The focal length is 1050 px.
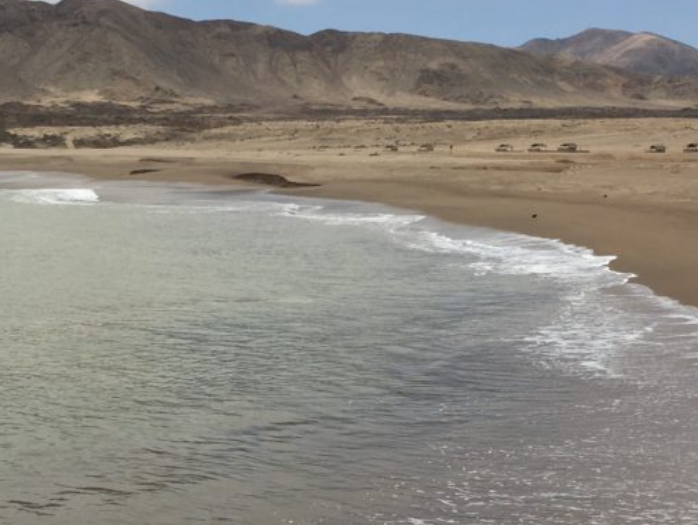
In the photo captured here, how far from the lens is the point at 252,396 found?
38.3ft

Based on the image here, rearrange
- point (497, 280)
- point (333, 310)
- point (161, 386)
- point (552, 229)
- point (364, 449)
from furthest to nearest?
point (552, 229) → point (497, 280) → point (333, 310) → point (161, 386) → point (364, 449)

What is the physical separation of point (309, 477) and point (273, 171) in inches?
1645

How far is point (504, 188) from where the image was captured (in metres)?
37.8

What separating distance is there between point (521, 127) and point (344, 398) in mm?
63999

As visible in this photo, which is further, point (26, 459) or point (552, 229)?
point (552, 229)

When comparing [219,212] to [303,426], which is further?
[219,212]

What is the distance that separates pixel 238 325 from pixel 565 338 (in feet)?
15.7

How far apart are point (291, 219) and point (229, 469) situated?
23401 mm

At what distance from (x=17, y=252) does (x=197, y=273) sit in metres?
5.70

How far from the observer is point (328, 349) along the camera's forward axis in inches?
555

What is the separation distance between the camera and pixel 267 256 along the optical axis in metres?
23.5

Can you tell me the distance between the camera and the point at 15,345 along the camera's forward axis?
14.2m

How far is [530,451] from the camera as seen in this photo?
9781 mm

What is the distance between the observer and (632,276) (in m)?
20.7

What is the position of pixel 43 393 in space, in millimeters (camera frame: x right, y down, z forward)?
(-3459, 1479, 11709)

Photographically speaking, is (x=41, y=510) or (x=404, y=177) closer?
(x=41, y=510)

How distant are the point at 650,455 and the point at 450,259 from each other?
1377 cm

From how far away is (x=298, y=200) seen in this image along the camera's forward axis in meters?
40.0

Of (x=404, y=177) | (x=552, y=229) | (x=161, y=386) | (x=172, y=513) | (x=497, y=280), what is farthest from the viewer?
(x=404, y=177)

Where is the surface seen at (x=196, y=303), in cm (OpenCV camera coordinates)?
(-257, 70, 1757)

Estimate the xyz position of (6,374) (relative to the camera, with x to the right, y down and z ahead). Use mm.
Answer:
(-4161, 1352, 12560)

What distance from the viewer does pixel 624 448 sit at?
9.79 metres
